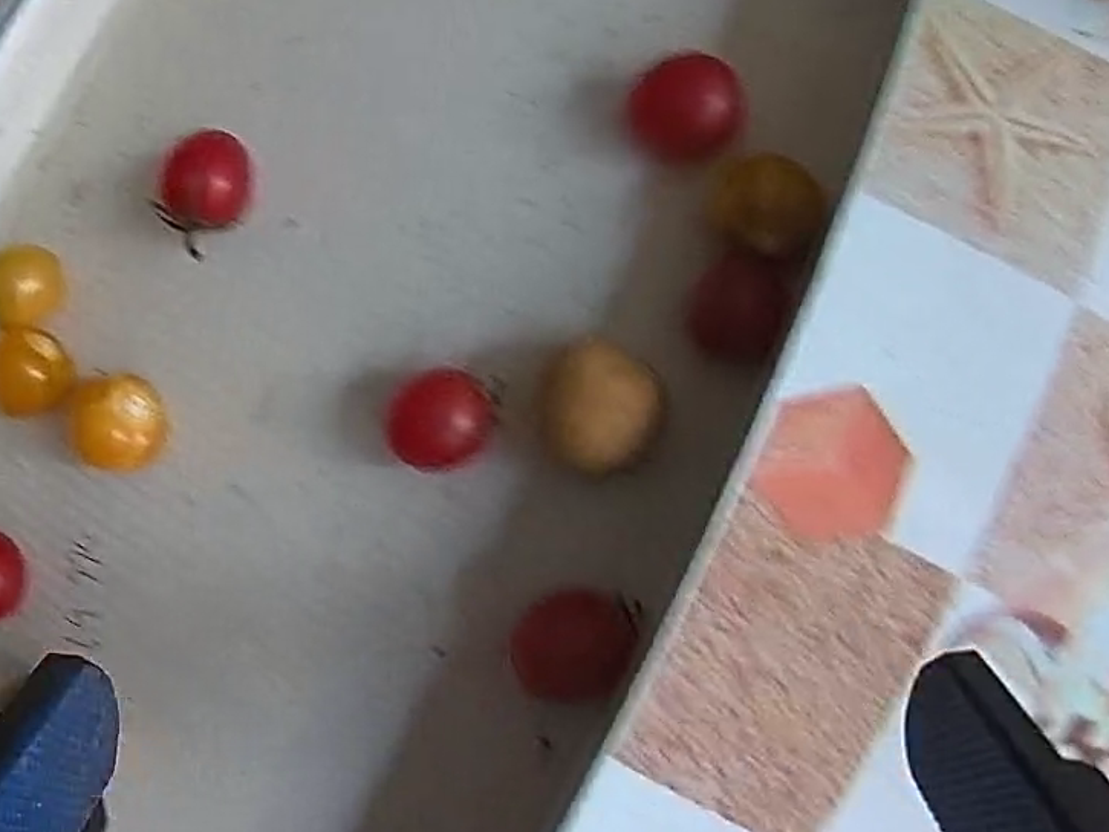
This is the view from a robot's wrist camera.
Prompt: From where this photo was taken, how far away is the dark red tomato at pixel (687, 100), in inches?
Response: Close to 7.0 inches.

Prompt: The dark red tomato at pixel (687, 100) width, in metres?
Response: It measures about 0.024 metres.

